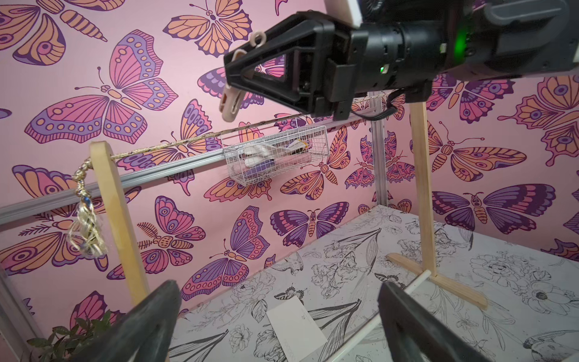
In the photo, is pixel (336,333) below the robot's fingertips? yes
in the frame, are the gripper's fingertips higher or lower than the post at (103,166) lower
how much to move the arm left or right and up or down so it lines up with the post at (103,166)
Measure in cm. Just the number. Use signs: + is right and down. (-15.9, -1.3)
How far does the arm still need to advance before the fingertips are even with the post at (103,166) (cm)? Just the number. 10.6
